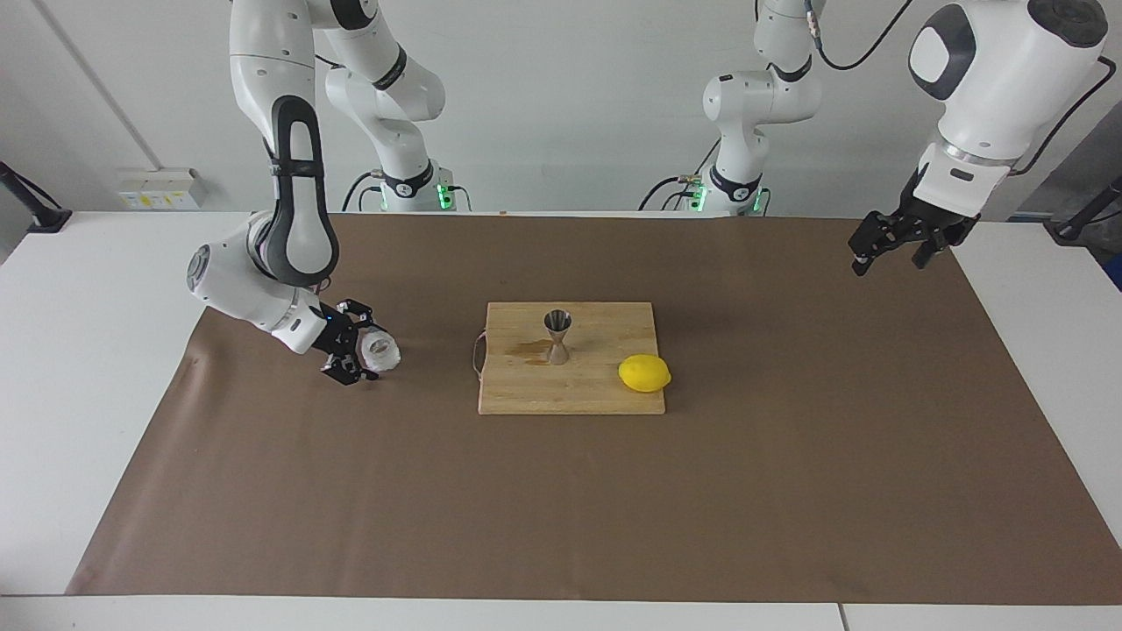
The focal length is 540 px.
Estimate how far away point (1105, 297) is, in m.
1.141
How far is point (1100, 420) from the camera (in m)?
0.971
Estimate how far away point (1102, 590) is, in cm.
80.7
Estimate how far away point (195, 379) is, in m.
0.984
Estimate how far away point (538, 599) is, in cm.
78.2
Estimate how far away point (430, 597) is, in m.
0.784
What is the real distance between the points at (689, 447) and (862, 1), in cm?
136.8
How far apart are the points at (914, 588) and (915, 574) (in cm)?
2.1
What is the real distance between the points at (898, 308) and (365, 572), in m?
1.101
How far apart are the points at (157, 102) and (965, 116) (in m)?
2.076
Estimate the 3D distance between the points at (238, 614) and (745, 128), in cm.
125.8
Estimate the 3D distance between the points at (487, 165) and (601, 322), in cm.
107.2
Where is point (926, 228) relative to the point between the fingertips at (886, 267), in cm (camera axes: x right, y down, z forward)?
0.6, -4.3, -7.5
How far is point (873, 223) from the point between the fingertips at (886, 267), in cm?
11.6
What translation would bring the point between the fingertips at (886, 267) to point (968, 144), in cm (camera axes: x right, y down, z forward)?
-3.1, -11.2, -19.2
